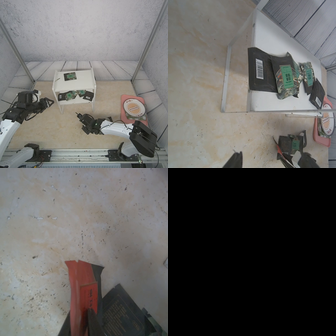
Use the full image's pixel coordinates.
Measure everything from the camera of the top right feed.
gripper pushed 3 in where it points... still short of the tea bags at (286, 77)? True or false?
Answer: true
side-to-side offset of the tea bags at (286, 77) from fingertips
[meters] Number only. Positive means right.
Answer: +0.043
